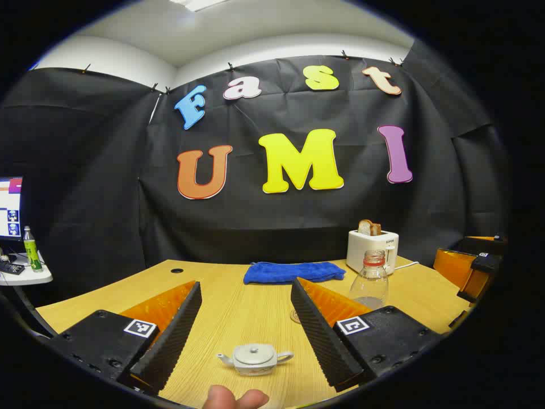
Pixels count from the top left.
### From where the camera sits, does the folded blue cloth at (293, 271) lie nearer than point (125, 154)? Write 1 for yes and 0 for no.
1

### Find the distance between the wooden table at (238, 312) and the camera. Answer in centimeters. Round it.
About 36 cm.

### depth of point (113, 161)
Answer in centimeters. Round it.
About 66 cm.

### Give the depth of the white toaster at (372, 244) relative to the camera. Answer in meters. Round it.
About 0.49 m.

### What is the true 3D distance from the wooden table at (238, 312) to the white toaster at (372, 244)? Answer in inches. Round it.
About 17 in.

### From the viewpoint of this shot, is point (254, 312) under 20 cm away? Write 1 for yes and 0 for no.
0

